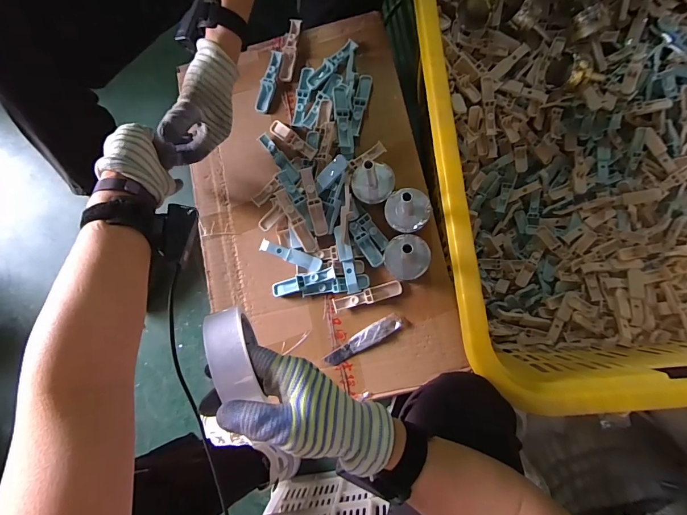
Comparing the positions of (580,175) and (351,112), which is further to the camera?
(580,175)

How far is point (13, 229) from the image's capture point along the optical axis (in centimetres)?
88.5

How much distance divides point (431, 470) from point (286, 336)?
271mm

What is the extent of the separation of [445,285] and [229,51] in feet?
1.359

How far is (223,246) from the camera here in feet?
1.738

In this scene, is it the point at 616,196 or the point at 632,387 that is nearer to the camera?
the point at 632,387

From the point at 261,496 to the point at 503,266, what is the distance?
2.421ft

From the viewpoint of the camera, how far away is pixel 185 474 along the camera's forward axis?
51.5 cm

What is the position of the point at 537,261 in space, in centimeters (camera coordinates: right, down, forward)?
(36.8, 0.8, 65.7)

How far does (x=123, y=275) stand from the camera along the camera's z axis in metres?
0.325

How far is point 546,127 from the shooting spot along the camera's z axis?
641mm

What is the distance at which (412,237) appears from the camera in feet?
1.508

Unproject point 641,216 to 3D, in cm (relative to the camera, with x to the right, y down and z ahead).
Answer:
(54.5, -7.5, 63.2)

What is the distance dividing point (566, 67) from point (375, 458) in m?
0.666

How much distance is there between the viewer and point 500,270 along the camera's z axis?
26.45 inches

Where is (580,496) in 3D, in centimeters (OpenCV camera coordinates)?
(53.9, 54.4, 78.6)

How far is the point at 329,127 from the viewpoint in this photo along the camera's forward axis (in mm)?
507

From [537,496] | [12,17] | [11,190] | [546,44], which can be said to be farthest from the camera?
[11,190]

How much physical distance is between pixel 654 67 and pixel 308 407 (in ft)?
2.707

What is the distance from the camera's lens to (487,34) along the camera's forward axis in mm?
609

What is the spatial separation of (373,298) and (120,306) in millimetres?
307

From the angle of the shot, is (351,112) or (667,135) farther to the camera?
(667,135)

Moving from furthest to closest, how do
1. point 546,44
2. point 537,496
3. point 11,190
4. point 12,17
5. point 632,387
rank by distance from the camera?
point 11,190 > point 546,44 > point 12,17 > point 632,387 > point 537,496
